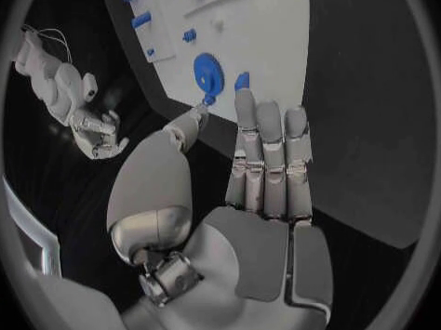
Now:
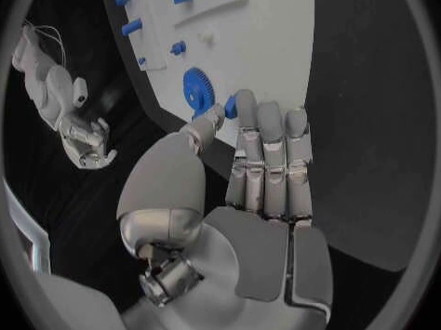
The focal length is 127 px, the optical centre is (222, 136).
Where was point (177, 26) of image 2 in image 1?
[187, 16]
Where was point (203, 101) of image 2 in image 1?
[213, 83]
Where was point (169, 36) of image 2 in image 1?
[179, 26]
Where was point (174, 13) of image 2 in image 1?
[185, 4]
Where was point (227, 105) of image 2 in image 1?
[236, 82]
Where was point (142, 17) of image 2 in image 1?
[151, 10]
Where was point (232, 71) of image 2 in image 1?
[240, 53]
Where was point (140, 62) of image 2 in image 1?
[149, 54]
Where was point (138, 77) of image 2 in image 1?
[143, 71]
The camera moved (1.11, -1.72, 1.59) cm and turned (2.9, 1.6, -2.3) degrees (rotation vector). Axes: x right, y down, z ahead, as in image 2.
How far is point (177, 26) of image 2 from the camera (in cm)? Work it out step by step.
In image 1: (187, 16)
Lens distortion: too large to triangulate
Depth by eye ≈ 14.5 cm
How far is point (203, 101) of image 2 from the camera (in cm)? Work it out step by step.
In image 1: (213, 83)
Lens distortion: too large to triangulate
Depth by eye ≈ 18.0 cm
